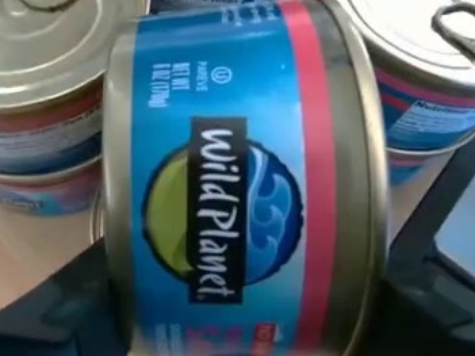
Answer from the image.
Input: Is the held can at <240, 186> less than 0.9 inches from where the fingers end? Write 1 for yes and 0 for no.
Output: 0
